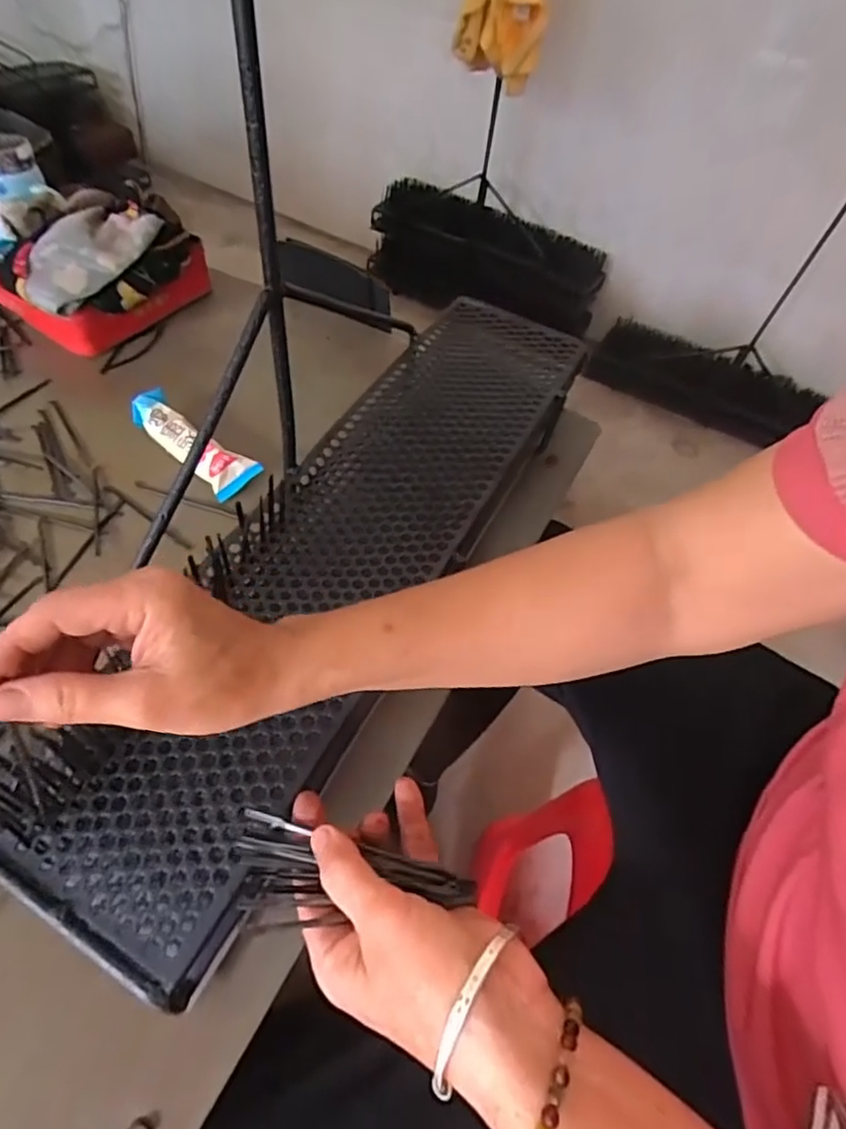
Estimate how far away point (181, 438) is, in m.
0.569
